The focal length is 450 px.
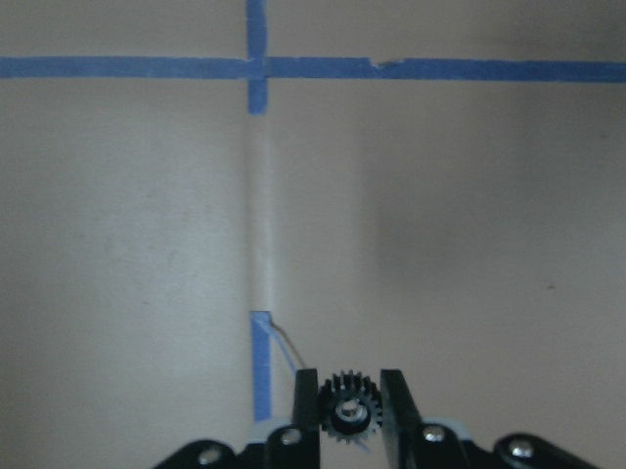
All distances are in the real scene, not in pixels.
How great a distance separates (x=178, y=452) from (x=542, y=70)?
228mm

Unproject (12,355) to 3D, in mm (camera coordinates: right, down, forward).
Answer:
(-164, 65, 245)

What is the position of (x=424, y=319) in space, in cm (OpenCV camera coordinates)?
(5.8, 4.6, 24.4)

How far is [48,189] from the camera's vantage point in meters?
0.231

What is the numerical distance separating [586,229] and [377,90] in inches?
5.16

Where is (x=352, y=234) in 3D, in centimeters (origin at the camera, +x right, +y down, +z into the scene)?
(1.9, 0.0, 23.6)

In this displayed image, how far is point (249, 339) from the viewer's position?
0.244 m

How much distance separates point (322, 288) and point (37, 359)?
0.159 meters

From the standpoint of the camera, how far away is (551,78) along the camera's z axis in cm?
22.5

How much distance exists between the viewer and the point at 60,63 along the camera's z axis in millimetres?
221

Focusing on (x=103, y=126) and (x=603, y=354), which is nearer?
(x=103, y=126)

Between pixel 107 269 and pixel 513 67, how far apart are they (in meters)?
0.229

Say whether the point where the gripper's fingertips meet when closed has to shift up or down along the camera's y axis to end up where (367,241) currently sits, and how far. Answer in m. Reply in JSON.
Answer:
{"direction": "up", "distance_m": 0.054}

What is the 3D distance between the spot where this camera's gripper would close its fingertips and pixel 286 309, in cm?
8.8

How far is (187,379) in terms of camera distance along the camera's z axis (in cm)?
24.8

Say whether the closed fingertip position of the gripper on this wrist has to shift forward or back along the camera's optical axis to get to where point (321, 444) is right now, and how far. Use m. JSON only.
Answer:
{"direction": "back", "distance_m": 0.049}

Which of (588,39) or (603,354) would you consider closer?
(588,39)

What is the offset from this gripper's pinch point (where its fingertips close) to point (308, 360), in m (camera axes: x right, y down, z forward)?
(-0.015, 0.010, 0.086)

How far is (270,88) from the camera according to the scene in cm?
22.3

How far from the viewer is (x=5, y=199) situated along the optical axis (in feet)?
0.759

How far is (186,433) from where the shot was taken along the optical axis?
0.830 feet

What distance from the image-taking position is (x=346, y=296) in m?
0.241

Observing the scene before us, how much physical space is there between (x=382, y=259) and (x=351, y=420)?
11.4cm

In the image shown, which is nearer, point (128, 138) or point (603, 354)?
point (128, 138)

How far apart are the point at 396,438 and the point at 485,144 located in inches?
6.49
